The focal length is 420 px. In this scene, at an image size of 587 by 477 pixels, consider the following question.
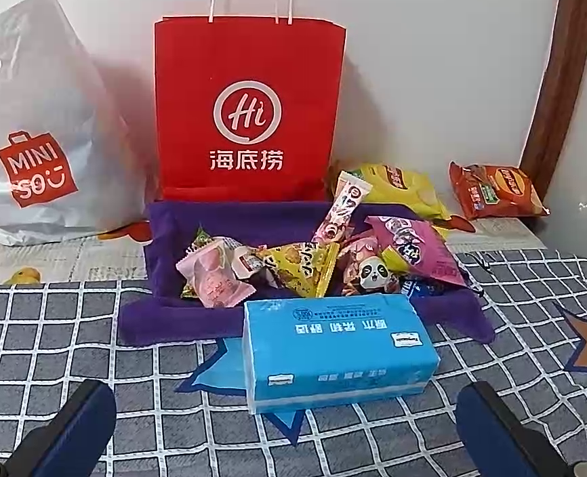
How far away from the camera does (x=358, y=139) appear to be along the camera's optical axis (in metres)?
0.674

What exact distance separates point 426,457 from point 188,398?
0.206 m

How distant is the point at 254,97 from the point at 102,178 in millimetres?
212

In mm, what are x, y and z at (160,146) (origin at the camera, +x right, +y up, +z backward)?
(-168, 119, -504)

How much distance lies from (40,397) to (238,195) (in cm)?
35.8

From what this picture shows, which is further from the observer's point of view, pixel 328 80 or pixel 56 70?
pixel 328 80

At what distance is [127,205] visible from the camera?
0.524 meters

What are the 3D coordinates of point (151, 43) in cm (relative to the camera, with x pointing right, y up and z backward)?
(-19.7, 27.7, -51.8)

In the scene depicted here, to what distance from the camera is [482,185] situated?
2.214 feet

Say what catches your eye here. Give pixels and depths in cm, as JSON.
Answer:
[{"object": "yellow chip bag", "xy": [398, 184], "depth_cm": 63.2}, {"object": "white plastic bag", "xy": [28, 134], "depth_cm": 40.1}, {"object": "red paper bag", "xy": [249, 107], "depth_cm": 49.9}, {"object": "orange chip bag", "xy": [497, 189], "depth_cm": 67.8}, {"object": "blue tissue pack", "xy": [336, 351], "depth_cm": 31.6}, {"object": "purple fabric tray", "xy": [219, 219], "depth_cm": 53.4}]

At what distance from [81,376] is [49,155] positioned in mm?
267

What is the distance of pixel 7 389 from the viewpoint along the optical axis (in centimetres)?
29.8

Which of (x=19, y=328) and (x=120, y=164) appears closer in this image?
(x=19, y=328)

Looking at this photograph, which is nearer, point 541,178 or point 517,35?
point 517,35

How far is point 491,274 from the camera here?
0.519 meters

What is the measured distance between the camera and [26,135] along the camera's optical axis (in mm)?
401

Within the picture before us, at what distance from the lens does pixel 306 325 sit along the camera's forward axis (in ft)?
1.096

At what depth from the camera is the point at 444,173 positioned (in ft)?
2.438
